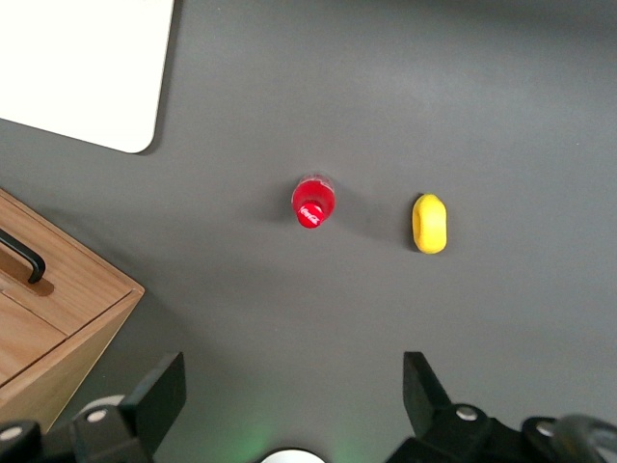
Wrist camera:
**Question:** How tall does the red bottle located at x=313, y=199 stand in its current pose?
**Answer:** Approx. 18.7 cm.

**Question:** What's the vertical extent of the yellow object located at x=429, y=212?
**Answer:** Approx. 4.9 cm.

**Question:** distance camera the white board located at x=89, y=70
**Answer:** Approx. 50.8 cm.

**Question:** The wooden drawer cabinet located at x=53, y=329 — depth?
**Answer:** Approx. 41.7 cm.

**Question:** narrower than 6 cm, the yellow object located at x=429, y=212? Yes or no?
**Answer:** Yes.

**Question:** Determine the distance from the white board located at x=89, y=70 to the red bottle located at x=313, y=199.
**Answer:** Approx. 38.6 cm.

